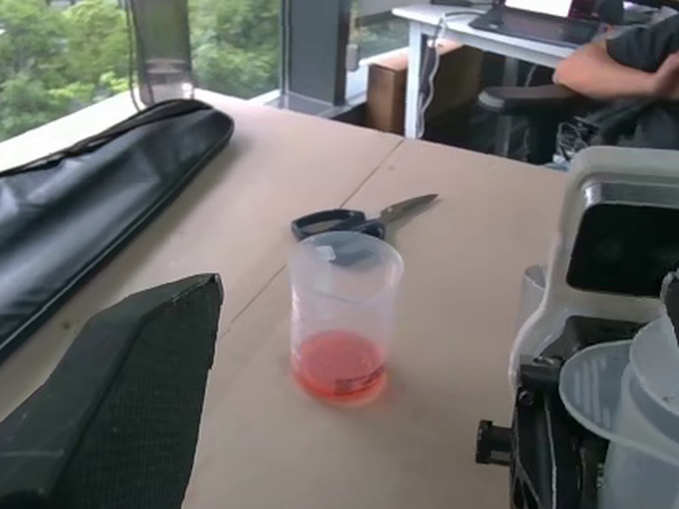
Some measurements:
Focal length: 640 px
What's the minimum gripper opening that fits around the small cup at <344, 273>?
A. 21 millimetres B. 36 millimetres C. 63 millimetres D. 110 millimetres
C
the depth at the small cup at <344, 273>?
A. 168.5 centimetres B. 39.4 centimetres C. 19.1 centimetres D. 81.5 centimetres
B
